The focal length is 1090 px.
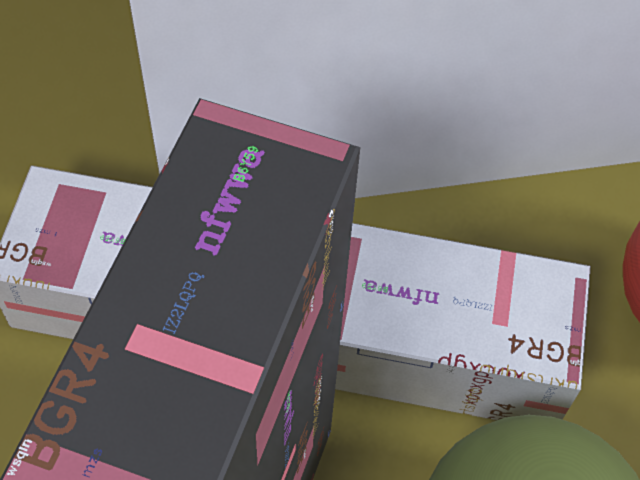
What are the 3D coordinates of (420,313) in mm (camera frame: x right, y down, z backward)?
(33, 24, -359)

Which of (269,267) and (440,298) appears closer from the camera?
(269,267)

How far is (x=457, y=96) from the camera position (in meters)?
0.381

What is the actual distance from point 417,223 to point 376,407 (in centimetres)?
7.8

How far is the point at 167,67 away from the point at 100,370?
0.522 feet

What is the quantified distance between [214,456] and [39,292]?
0.185 m

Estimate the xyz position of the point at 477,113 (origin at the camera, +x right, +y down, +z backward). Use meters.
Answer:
(0.056, -0.045, -0.392)

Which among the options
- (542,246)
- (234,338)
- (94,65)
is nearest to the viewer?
(234,338)

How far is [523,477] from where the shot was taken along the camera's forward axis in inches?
11.84

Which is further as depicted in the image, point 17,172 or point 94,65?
point 94,65

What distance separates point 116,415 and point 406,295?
17.7 centimetres

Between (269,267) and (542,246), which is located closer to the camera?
(269,267)

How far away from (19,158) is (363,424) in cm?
17.3

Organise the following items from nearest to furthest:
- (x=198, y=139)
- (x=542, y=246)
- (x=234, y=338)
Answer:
(x=234, y=338) → (x=198, y=139) → (x=542, y=246)

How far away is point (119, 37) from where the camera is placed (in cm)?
46.5

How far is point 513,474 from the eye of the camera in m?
0.302

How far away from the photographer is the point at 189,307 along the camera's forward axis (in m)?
0.210

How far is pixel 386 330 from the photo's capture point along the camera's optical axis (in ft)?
1.166

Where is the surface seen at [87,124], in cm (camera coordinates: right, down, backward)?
(-9.4, -4.7, -44.1)

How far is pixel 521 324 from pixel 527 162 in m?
0.091

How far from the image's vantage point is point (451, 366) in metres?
0.351

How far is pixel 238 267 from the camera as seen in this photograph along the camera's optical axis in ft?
0.706

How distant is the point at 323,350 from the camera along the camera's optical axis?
28.2 cm
